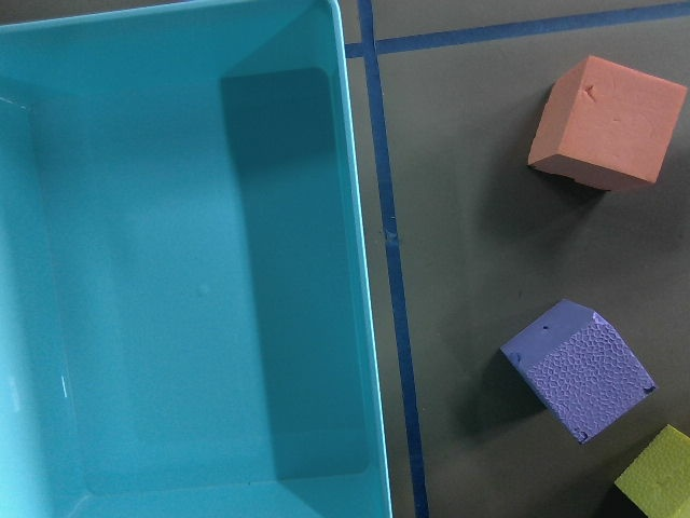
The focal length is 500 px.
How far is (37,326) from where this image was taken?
354 millimetres

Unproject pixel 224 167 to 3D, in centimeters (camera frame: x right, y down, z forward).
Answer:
(-8.7, -6.8, 36.1)

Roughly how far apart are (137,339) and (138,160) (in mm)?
131

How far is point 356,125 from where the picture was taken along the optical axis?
0.36 meters

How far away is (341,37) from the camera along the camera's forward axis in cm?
25.7

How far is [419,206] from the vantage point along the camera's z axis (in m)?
0.36

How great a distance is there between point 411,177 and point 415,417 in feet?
0.58

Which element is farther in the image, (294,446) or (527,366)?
(294,446)

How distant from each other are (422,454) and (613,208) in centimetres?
22.8

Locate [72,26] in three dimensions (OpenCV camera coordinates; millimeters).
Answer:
(-141, -122, 259)

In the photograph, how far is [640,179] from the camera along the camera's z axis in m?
0.30

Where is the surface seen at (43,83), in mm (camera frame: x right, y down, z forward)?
(-200, -118, 331)

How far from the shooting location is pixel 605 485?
0.38m

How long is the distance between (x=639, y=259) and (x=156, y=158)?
0.36 metres

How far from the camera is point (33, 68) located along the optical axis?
30.5 centimetres

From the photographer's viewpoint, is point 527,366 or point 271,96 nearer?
point 527,366

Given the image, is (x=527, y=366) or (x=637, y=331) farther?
(x=637, y=331)

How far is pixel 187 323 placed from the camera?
1.217 feet

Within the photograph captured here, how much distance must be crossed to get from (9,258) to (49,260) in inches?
1.32

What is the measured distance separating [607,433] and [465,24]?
315 millimetres

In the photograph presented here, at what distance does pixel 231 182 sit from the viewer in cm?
36.1
